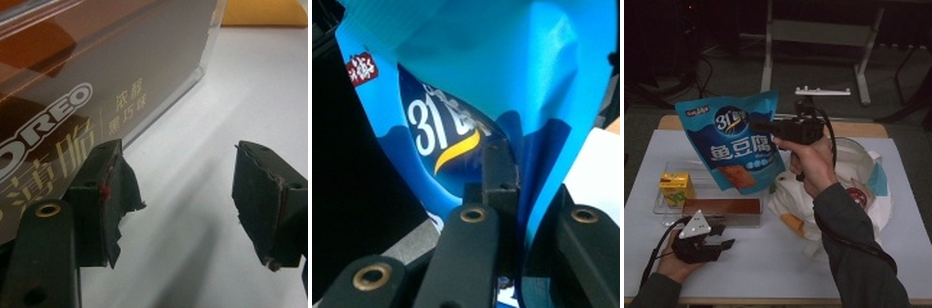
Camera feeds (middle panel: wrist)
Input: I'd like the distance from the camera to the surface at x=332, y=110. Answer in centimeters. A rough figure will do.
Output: approx. 105cm
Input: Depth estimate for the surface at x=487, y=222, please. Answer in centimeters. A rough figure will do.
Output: approx. 7cm
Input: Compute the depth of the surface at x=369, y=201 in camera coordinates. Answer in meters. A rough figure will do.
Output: approx. 1.24m
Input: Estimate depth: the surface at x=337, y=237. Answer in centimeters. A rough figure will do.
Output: approx. 125cm
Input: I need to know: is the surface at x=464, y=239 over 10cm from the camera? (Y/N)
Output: N
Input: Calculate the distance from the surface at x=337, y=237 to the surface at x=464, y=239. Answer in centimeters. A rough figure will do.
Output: approx. 133cm
